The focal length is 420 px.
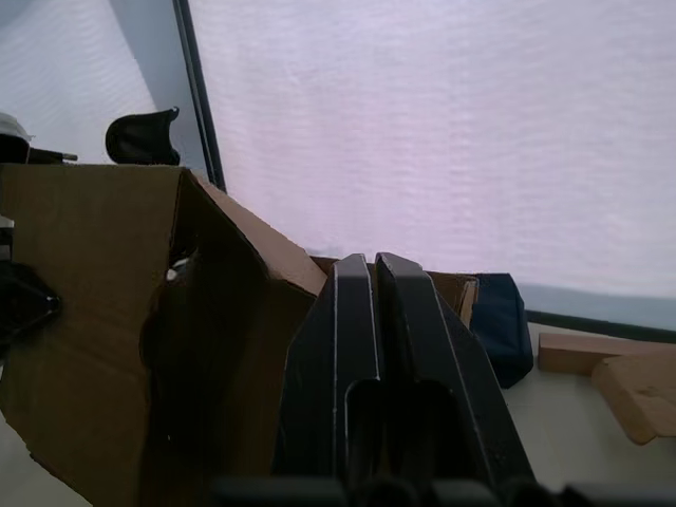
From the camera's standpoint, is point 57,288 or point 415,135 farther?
point 415,135

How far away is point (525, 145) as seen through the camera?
67.6 centimetres

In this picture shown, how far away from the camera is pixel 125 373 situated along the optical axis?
0.12m

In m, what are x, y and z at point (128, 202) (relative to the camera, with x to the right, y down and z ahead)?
(-0.060, -0.014, 0.120)

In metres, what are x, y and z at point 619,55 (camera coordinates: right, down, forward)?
(0.399, -0.275, 0.568)

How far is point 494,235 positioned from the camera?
75.1 centimetres

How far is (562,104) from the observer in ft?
2.06

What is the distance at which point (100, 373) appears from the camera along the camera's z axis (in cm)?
12.5

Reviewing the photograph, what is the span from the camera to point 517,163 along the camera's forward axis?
0.69 metres

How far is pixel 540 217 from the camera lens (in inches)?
27.63

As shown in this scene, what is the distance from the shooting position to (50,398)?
141 mm

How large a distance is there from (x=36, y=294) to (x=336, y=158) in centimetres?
74.5

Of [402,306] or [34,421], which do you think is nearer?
[402,306]

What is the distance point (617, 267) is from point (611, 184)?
14.0cm

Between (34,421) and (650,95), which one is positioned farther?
(650,95)

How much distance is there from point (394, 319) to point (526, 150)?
0.70 metres

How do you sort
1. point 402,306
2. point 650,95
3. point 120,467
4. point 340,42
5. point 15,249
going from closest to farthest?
point 402,306
point 120,467
point 15,249
point 650,95
point 340,42

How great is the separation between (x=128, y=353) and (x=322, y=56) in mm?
776

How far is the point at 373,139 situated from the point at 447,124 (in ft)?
0.47

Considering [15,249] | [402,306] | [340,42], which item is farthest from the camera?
[340,42]

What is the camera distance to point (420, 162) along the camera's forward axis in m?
0.77

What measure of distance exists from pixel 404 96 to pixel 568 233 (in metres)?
0.37

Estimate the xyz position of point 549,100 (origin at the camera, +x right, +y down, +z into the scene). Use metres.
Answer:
(0.334, -0.234, 0.633)
